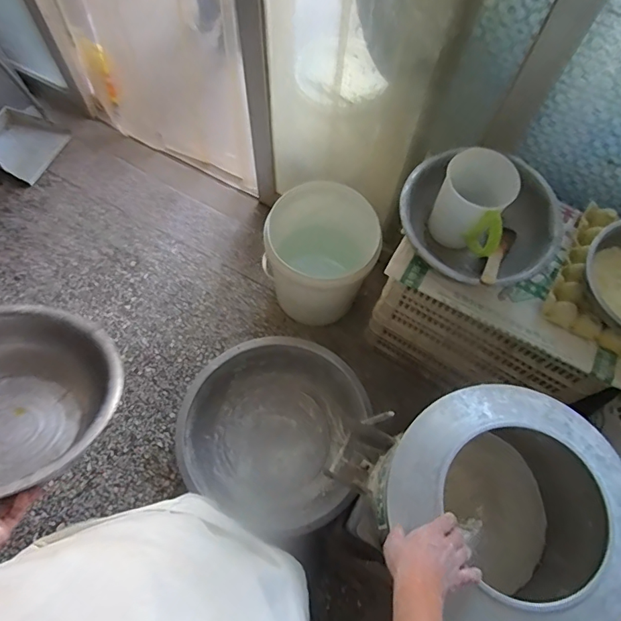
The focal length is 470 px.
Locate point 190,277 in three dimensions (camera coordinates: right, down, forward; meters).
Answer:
(-0.421, -0.109, 1.622)

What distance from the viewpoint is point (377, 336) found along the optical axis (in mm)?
1410

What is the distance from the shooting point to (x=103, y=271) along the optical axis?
64.11 inches

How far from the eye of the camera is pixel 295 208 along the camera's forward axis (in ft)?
4.365

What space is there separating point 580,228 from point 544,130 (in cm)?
22.0

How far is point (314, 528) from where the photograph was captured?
1232 millimetres

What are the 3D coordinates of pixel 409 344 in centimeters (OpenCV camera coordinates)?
(27.8, 10.0, 133.3)

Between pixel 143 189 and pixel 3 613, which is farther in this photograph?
pixel 143 189

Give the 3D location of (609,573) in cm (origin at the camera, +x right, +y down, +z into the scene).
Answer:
(39.3, 34.8, 61.4)

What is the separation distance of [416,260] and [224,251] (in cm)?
89.3

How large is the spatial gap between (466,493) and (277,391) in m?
0.713

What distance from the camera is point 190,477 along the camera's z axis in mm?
1253

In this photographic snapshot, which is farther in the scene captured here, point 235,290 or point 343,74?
point 235,290

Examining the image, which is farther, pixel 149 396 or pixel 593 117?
pixel 149 396

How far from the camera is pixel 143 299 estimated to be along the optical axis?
1.587m

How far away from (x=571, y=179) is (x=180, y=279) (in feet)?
3.896

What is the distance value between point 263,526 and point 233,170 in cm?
127.2

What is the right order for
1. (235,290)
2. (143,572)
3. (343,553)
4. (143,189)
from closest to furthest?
(143,572)
(343,553)
(235,290)
(143,189)

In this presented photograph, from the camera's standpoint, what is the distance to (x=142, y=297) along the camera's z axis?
62.51 inches

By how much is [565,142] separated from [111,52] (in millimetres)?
1716

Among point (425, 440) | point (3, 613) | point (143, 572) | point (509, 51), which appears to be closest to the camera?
point (3, 613)

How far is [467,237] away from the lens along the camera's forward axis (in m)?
0.935

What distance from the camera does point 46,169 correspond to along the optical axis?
5.877 ft
